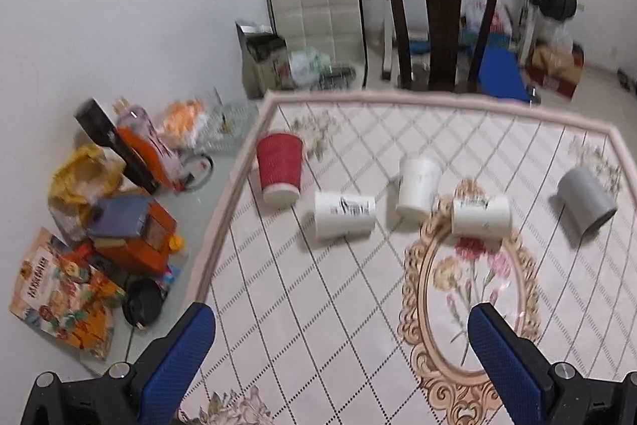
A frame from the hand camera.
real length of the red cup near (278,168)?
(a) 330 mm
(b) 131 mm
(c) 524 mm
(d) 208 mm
b
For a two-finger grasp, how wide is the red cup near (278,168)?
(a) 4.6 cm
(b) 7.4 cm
b
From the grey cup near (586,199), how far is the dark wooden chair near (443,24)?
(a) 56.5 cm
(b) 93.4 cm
b
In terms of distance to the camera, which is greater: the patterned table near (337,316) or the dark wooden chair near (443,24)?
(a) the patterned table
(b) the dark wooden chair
b
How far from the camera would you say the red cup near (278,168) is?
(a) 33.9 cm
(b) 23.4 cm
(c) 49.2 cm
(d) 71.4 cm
c
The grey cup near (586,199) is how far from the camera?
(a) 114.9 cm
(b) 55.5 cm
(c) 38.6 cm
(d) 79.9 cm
c
